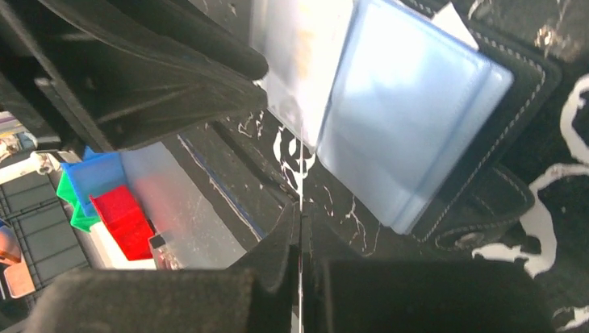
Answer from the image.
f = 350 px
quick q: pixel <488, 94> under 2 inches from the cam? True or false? False.
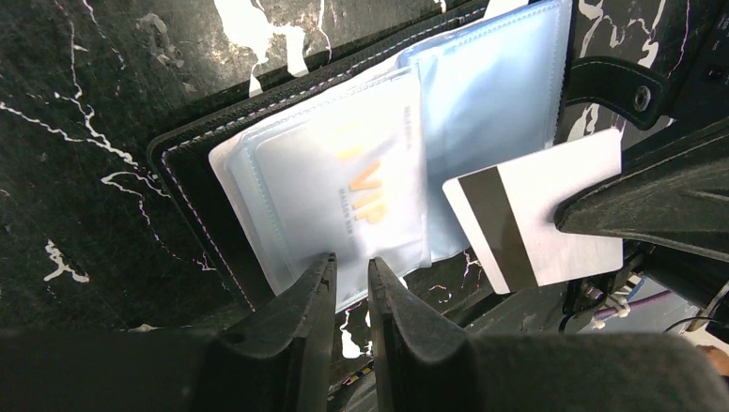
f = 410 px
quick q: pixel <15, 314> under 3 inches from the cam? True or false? False.
